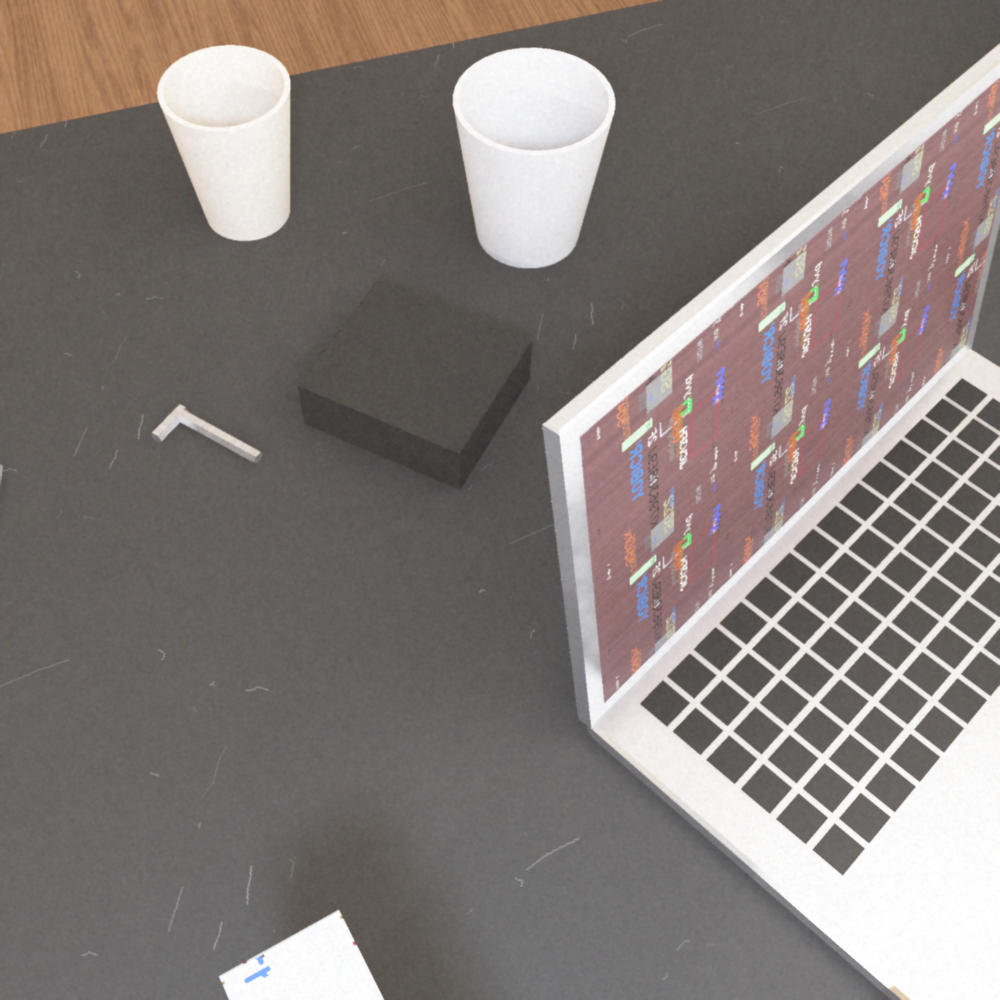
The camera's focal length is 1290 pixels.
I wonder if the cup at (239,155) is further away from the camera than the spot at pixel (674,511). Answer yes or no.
Yes
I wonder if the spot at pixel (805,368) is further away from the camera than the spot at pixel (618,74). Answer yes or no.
No
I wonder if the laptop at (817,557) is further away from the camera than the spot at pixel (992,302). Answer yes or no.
No
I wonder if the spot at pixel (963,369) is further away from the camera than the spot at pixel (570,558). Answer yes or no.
Yes
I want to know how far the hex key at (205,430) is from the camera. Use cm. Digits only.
66.3
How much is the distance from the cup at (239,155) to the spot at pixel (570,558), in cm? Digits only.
33.3
